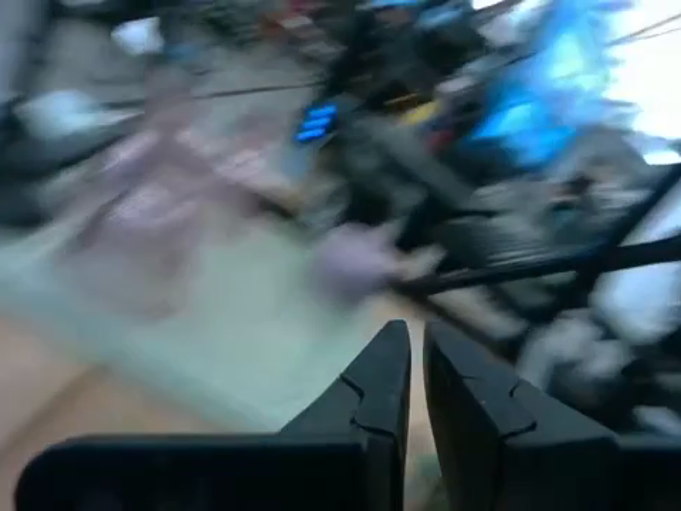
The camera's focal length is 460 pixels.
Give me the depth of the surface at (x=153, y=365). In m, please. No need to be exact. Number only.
0.39
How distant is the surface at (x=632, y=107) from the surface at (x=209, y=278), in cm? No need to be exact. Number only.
130
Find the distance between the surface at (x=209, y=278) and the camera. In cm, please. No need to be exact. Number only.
53
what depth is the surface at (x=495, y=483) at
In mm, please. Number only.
60
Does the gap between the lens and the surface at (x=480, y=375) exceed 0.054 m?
yes
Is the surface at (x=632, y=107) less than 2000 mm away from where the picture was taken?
yes
